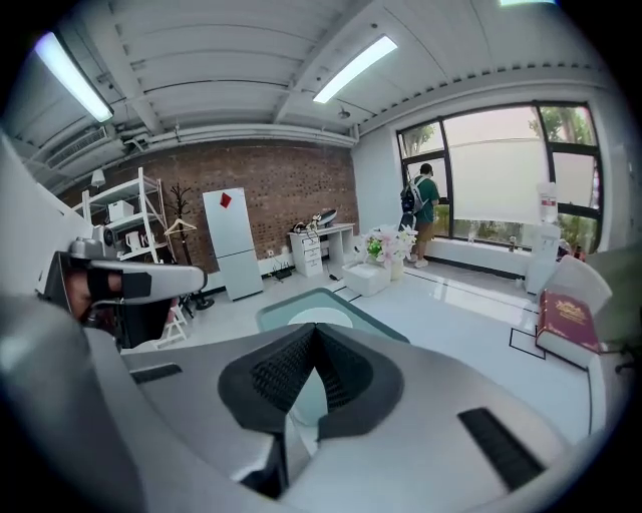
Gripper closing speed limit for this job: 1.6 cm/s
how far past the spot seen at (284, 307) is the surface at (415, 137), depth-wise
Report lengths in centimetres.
174 cm
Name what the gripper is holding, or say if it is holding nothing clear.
Nothing clearly held
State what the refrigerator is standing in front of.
The refrigerator is standing in front of a brick wall.
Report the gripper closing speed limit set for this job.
1.6 cm/s
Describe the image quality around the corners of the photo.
The corners are dark and the view is curved, as with a fisheye lens.
